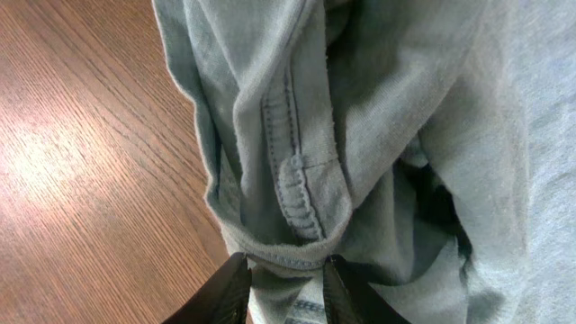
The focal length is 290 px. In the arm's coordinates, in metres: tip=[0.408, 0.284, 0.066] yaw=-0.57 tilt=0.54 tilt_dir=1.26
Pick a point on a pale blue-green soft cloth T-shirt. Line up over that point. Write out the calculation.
Pale blue-green soft cloth T-shirt: at (387, 106)
Spot straight below the gripper: (284, 268)
Offset right in the image: about 0.030 m
Offset up in the image: about 0.048 m
Image right, in the arm's axes = (cos(yaw), sin(yaw)) = (cos(-0.57), sin(-0.57)) = (0.842, -0.540)
Image up, in the arm's axes = (-sin(yaw), cos(yaw)) = (0.540, 0.842)
Move = offset right * image right + offset up * image up = 0.030 * (0.842, -0.540) + 0.048 * (0.540, 0.842) = (0.051, 0.024) m
Target = tip + move = (0.408, 0.284) + (0.051, 0.024) = (0.459, 0.308) m
Length of the move = sqrt(0.051^2 + 0.024^2) = 0.056 m
Lined up before moving (within 0.02 m)? 0.056 >= 0.02, so no
